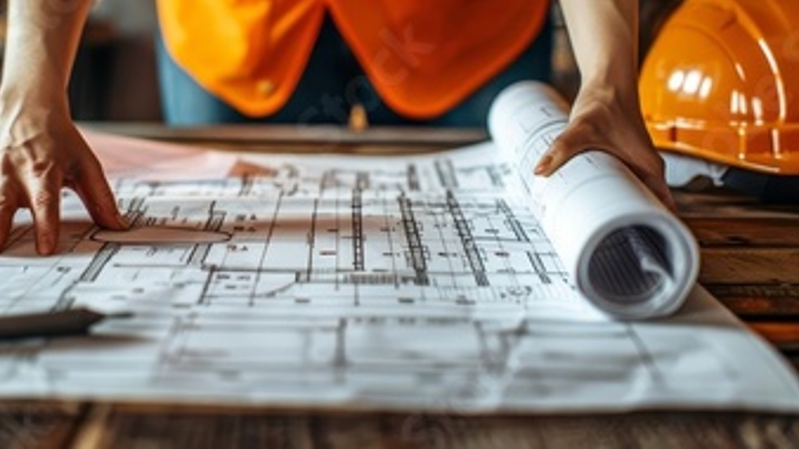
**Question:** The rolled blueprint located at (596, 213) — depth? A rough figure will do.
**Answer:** roughly 1.2 meters

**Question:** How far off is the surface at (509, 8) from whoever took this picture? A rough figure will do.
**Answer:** roughly 2.1 meters

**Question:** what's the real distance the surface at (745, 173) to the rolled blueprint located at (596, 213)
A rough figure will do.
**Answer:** roughly 0.4 meters

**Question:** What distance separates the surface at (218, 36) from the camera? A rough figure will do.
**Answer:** roughly 2.1 meters

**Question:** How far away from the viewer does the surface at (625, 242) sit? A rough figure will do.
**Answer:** roughly 1.3 meters

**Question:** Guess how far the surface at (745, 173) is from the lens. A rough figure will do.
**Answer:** roughly 1.6 meters

